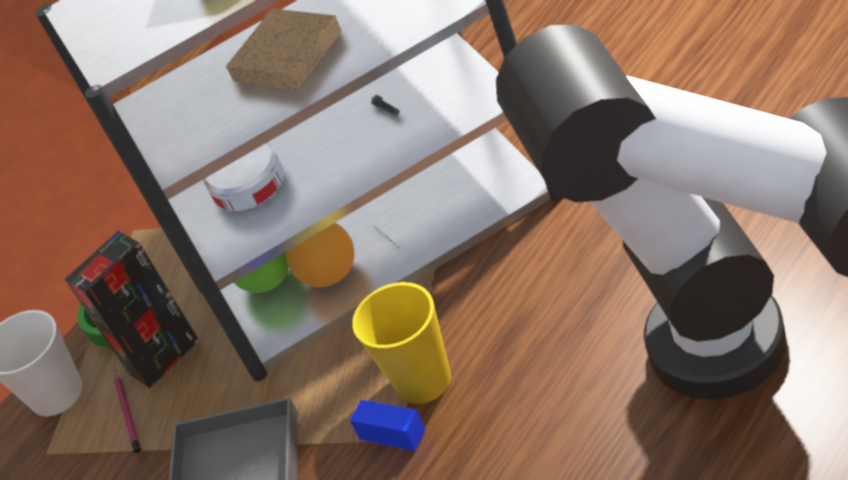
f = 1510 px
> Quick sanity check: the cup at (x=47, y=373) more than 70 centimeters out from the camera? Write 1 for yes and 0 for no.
1
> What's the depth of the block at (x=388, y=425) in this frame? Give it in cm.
about 153 centimeters
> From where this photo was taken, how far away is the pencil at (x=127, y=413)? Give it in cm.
about 168 centimeters
